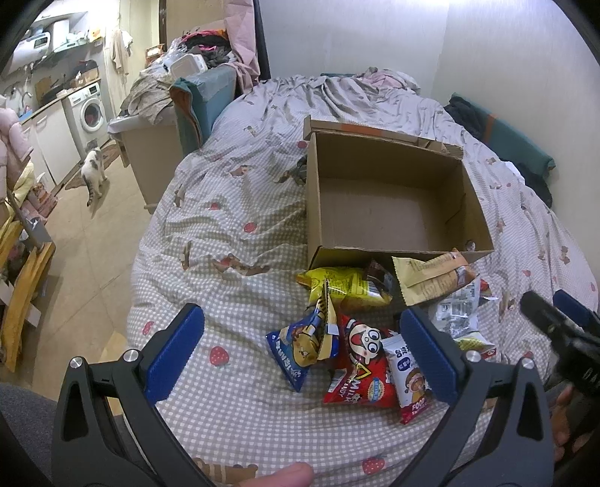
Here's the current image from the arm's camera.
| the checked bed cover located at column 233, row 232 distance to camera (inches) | 14.0 |
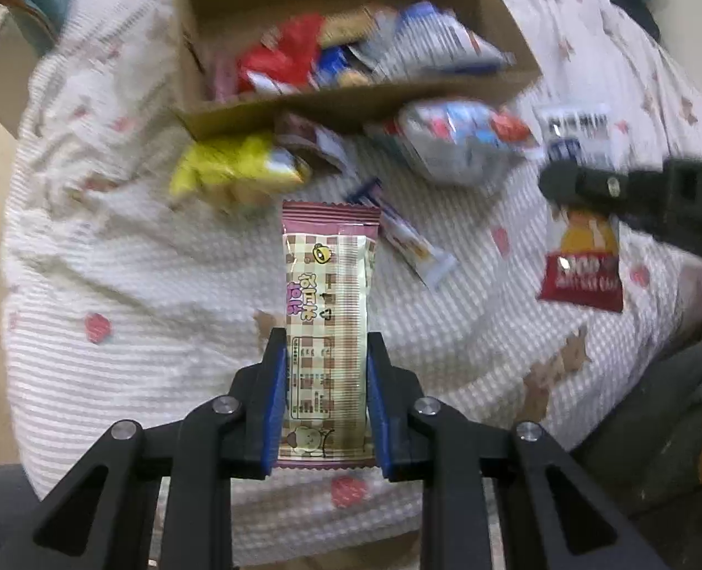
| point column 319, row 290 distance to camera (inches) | 4.4 |
